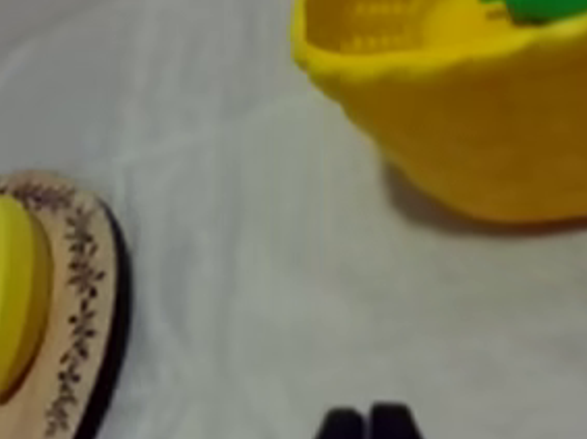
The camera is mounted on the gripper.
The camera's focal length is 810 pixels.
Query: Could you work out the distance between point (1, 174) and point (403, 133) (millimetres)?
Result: It's about 327 millimetres.
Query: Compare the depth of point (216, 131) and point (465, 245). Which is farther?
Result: Probably point (216, 131).
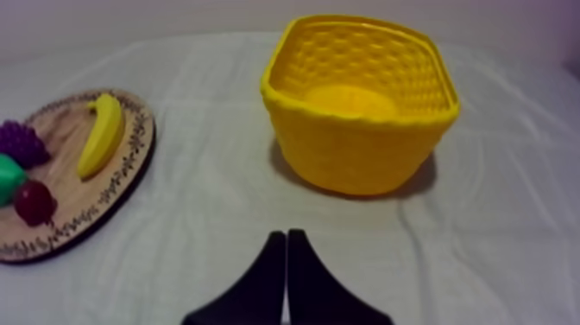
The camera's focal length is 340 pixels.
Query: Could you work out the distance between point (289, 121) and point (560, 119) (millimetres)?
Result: It's about 487 millimetres.
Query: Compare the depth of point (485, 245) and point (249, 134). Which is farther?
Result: Probably point (249, 134).
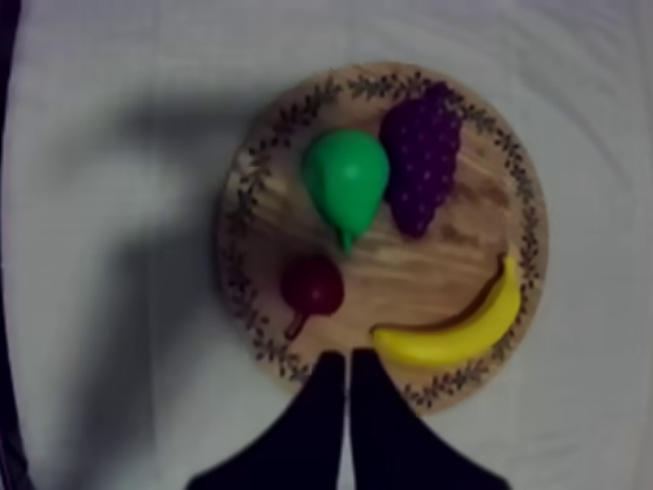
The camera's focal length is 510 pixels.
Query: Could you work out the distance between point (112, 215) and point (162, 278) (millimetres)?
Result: It's about 62 millimetres.
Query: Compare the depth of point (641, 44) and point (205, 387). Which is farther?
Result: Probably point (641, 44).
